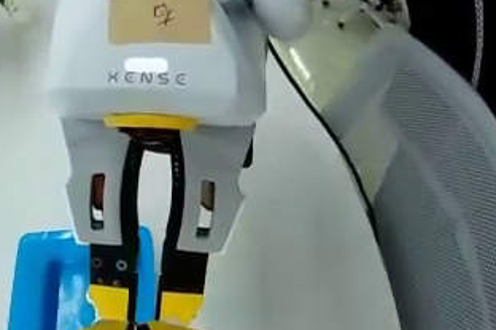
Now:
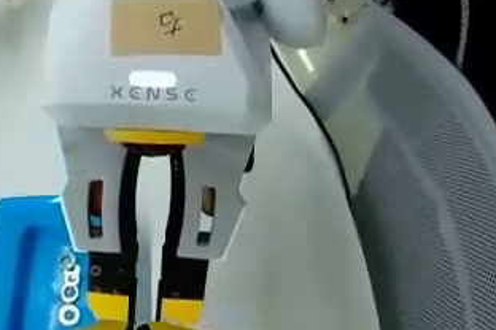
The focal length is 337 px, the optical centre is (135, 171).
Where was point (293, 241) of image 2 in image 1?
[318, 261]
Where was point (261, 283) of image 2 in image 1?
[291, 304]
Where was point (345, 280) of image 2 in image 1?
[369, 295]
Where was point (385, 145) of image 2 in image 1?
[401, 160]
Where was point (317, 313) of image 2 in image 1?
[344, 329]
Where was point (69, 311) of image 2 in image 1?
out of view
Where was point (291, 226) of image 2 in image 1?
[316, 246]
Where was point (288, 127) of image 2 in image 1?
[306, 146]
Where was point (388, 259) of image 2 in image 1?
[406, 271]
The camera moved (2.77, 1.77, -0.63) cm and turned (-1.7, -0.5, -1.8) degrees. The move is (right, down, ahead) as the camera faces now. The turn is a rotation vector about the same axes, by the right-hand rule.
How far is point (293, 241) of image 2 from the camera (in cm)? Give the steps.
In image 1: (318, 261)
Lens distortion: too large to triangulate
Estimated depth ≈ 29.2 cm
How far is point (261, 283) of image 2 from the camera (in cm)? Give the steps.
In image 1: (291, 304)
Lens distortion: too large to triangulate
Estimated depth ≈ 27.6 cm
